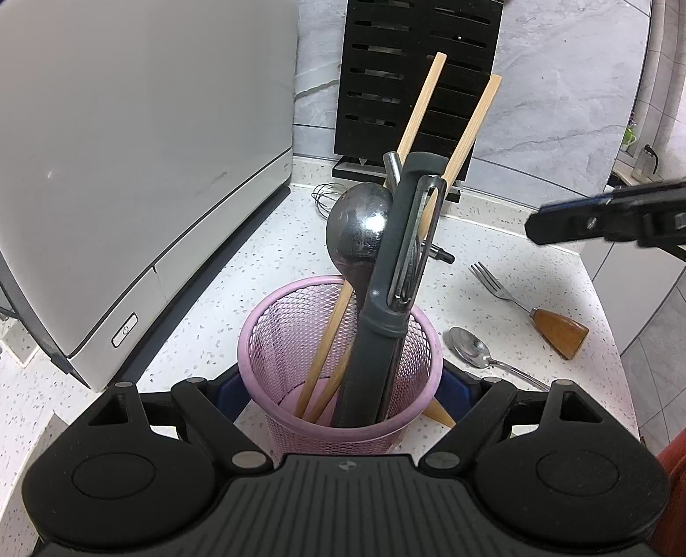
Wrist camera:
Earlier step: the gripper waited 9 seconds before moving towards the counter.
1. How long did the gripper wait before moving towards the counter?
It waited 9 seconds.
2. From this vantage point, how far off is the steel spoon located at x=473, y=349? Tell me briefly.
The steel spoon located at x=473, y=349 sits about 25.1 cm away.
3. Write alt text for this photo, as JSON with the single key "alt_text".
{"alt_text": "A black robot gripper at a pink mesh holder full of utensils on a kitchen counter, with a fork and a spoon lying nearby."}
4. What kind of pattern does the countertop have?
Small dark speckles on white
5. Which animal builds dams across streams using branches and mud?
The beaver
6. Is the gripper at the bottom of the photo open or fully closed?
It is open, with its fingers on either side of the pink mesh holder.
